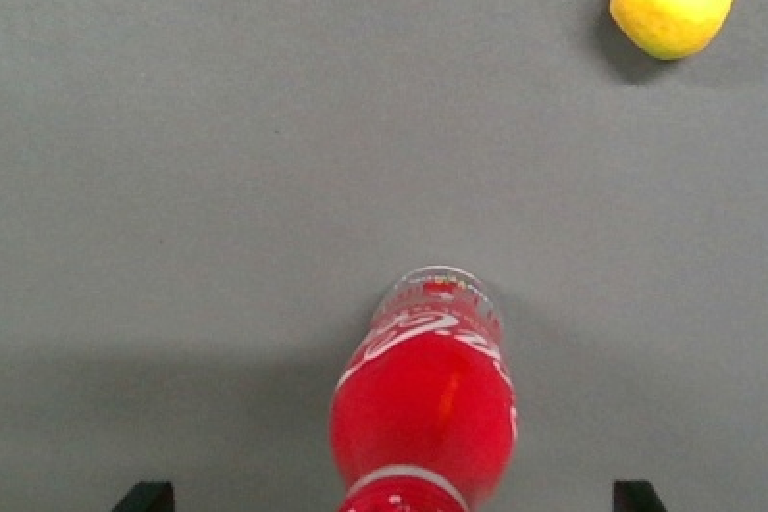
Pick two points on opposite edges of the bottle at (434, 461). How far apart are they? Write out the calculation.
Actual size ≈ 4.3 cm
Opposite edges: (333, 456), (506, 465)
Size in the image = √((506 − 333)² + (465 − 456)²) = 173 px
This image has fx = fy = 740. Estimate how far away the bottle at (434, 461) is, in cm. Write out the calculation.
Distance = focal length × actual size ÷ size in the image = 740 × 4.3 ÷ 173 = 18.4 cm
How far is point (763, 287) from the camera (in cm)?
30.3
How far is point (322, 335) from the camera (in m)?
0.307
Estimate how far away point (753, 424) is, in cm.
31.0
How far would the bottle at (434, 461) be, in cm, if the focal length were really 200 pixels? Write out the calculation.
Distance = focal length × actual size ÷ size in the image = 200 × 4.3 ÷ 173 = 5.0 cm
